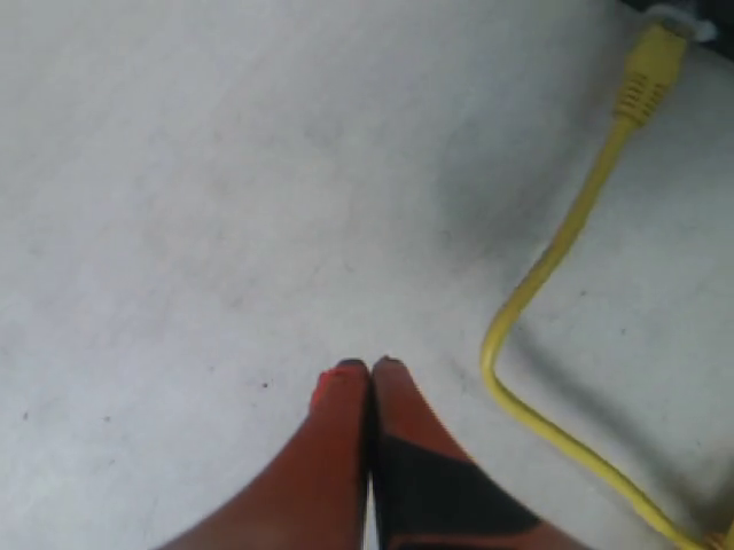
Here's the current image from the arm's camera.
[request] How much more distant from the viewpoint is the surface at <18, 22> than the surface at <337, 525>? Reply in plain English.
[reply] The depth of the surface at <18, 22> exceeds that of the surface at <337, 525> by 3.4 inches.
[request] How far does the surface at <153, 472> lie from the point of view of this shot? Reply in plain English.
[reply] The distance from the camera to the surface at <153, 472> comes out to 6.7 inches.
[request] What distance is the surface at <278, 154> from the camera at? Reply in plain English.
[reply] The picture puts the surface at <278, 154> at a depth of 6.3 inches.
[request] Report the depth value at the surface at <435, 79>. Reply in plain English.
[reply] From the lens, the surface at <435, 79> is about 6.3 inches away.
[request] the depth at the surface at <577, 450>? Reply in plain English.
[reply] In camera coordinates, the surface at <577, 450> has a depth of 6.3 inches.
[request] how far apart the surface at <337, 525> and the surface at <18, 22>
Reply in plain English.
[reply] In the real scene, the surface at <337, 525> and the surface at <18, 22> are separated by 6.0 inches, point to point.
